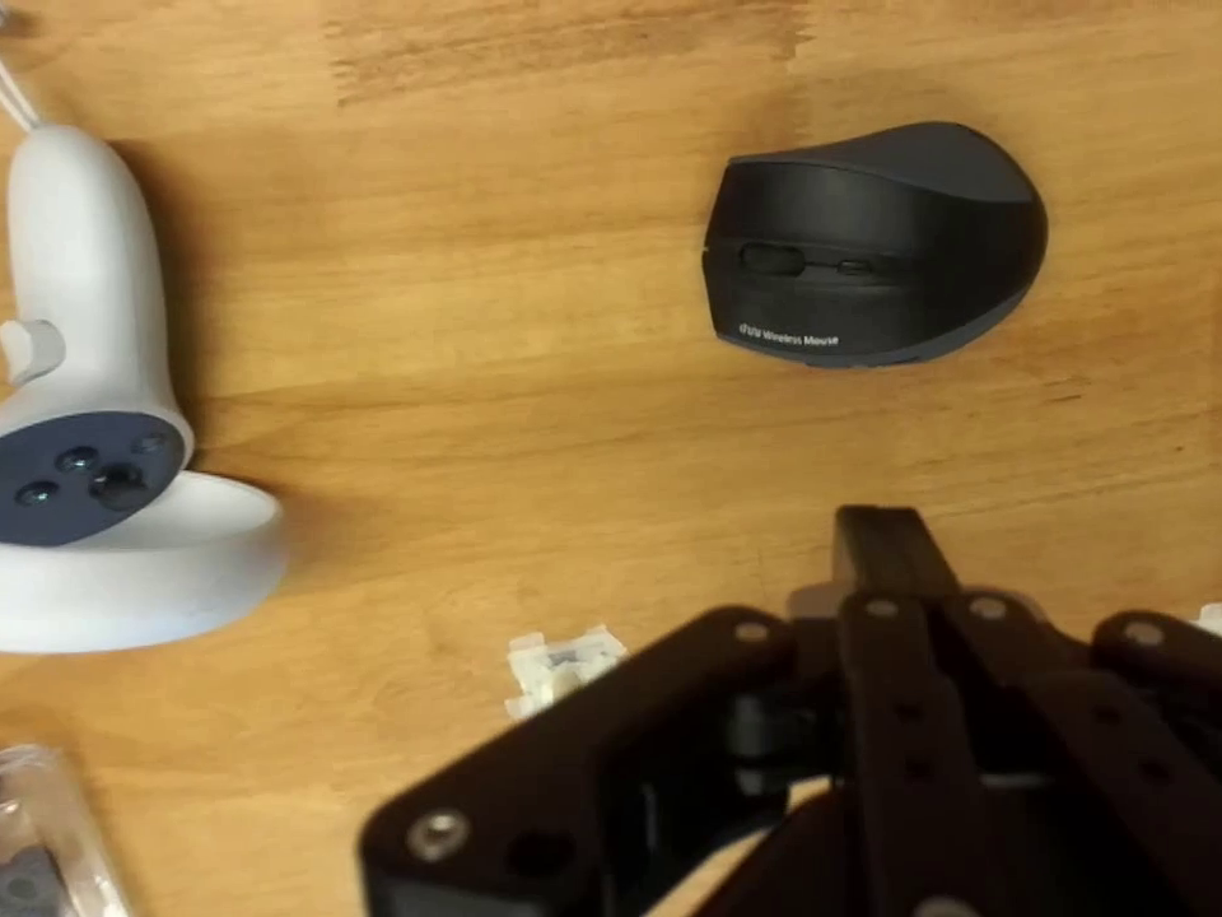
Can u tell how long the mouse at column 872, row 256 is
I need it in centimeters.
10.0cm.
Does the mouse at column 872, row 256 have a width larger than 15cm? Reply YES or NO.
NO.
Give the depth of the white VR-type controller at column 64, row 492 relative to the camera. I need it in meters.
0.270m.
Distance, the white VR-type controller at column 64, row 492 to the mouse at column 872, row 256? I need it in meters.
0.240m.
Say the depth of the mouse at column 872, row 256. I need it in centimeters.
25.5cm.
